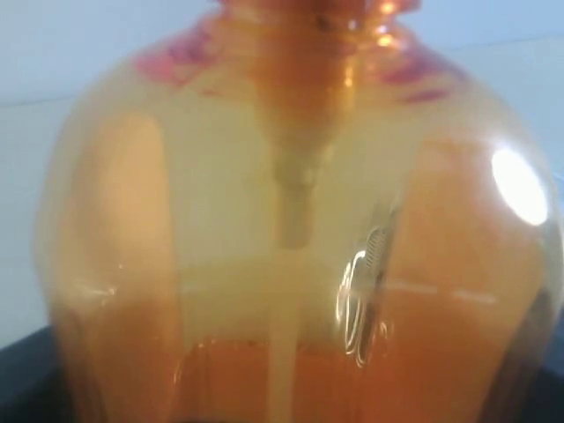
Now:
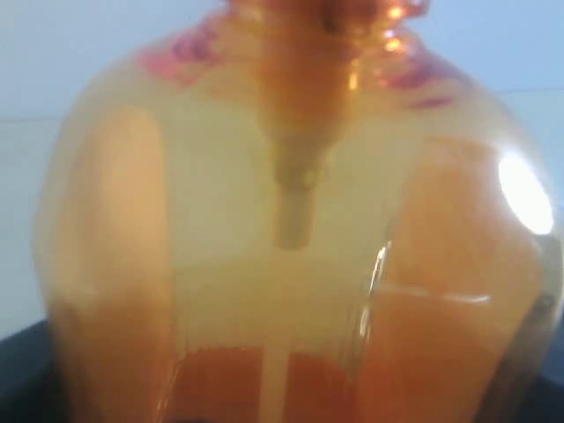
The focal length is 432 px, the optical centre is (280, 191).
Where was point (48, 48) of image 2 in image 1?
[41, 33]
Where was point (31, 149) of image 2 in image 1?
[32, 134]
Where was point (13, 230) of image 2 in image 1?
[24, 219]
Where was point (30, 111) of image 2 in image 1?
[28, 94]
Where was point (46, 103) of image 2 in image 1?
[43, 86]
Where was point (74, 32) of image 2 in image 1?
[66, 16]
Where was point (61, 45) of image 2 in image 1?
[54, 29]
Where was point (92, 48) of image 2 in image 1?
[84, 32]
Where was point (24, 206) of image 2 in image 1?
[32, 194]
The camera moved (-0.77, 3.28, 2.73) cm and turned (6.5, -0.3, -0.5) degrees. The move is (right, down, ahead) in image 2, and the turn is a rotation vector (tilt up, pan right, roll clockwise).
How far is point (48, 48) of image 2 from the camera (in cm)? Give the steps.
Same point in image 1: (41, 33)
Lens distortion: small
With the camera's turn undone = (41, 33) rotated by (-6.5, 0.3, 0.5) degrees = (53, 85)
Shift in y = 85 - 48 = 37 px
Pixels from centre = 85 - 191 = -106 px
Depth = (focal length · move down - pixels from centre · move ahead) / shift = (432 · 3.28 - (-106) · 2.73) / 37 = (1416.96 - (-289.38)) / 37 = 1706.34 / 37 = 46.1 cm
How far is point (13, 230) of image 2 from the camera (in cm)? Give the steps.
Same point in image 1: (24, 219)
Lens distortion: small
With the camera's turn undone = (24, 219) rotated by (-6.5, 0.3, 0.5) degrees = (23, 266)
Shift in y = 266 - 230 = 36 px
Pixels from centre = 266 - 191 = 75 px
Depth = (focal length · move down - pixels from centre · move ahead) / shift = (432 · 3.28 - 75 · 2.73) / 36 = (1416.96 - 204.75) / 36 = 1212.21 / 36 = 33.7 cm
